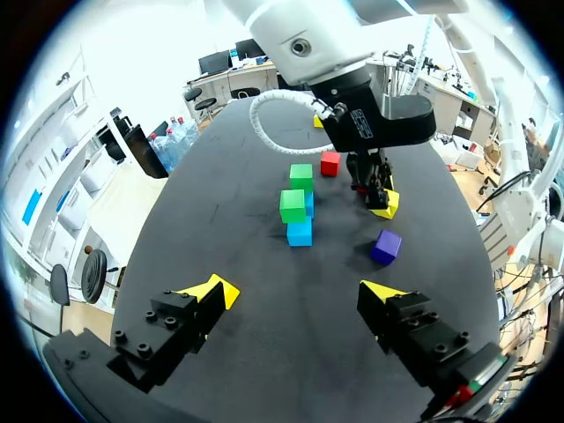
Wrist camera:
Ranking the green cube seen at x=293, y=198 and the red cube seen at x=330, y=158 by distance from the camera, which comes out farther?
The red cube
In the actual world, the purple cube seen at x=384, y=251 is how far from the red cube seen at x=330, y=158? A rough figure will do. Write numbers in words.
One hundred eighty-six millimetres
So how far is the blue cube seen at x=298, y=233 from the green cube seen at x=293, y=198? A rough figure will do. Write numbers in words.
Forty-three millimetres
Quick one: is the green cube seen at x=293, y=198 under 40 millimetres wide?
Yes
